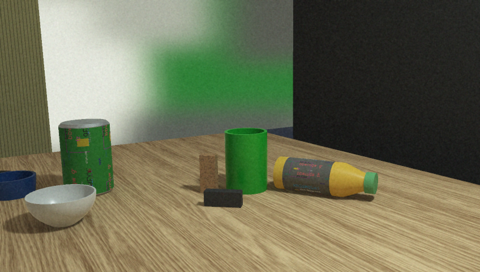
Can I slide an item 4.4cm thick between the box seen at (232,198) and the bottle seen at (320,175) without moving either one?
Yep.
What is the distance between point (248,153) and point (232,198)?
8.0cm.
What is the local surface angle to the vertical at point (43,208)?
8 degrees.
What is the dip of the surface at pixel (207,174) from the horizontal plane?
90 degrees.
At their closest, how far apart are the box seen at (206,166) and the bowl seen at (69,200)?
15.8cm.
